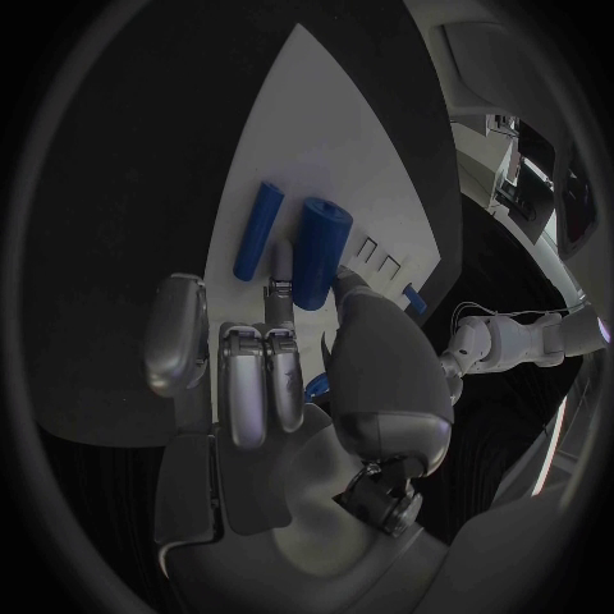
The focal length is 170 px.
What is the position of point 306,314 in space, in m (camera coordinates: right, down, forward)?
(0.004, 0.006, 0.186)

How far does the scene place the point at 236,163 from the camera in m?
0.076

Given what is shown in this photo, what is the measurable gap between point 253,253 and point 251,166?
0.040m

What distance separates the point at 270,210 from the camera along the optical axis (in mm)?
86

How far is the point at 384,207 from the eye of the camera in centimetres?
14.5

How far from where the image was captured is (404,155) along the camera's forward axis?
120mm

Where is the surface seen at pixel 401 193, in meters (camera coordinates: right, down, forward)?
(0.100, -0.092, 0.144)

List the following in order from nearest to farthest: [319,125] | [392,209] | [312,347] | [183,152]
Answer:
[183,152] < [319,125] < [392,209] < [312,347]

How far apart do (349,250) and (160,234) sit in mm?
148

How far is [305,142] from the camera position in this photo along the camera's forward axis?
3.35 inches

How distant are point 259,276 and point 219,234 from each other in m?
0.041

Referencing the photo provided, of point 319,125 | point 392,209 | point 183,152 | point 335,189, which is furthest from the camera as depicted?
point 392,209

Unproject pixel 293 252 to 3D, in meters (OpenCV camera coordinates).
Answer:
(-0.006, -0.031, 0.118)

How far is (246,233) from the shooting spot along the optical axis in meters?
0.092

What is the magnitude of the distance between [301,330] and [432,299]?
49.2 cm

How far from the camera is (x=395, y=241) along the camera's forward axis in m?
0.182

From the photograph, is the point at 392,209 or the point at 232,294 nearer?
the point at 232,294

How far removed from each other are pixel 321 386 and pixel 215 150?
327mm

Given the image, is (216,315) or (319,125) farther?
(216,315)

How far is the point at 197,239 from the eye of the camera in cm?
9.2

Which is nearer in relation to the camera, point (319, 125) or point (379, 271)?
point (319, 125)

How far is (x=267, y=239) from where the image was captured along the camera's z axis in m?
0.113

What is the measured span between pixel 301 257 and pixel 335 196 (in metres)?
0.047
